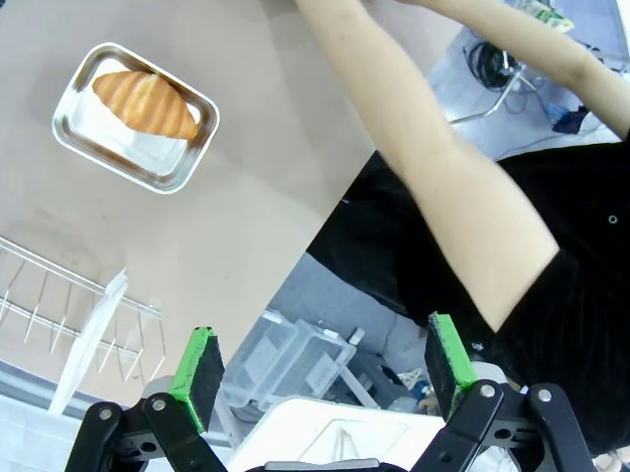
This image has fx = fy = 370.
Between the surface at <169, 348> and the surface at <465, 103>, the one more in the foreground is the surface at <169, 348>.
